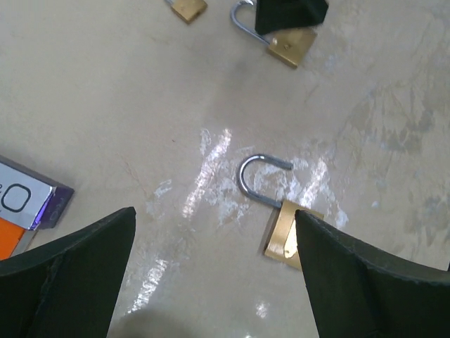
Right or left: which way to slide the gripper toward the brass padlock at x=188, y=10? -> left
Along the approach direction, how far is the brass padlock at x=188, y=10 past the fingertips? [inches] -> 12.0
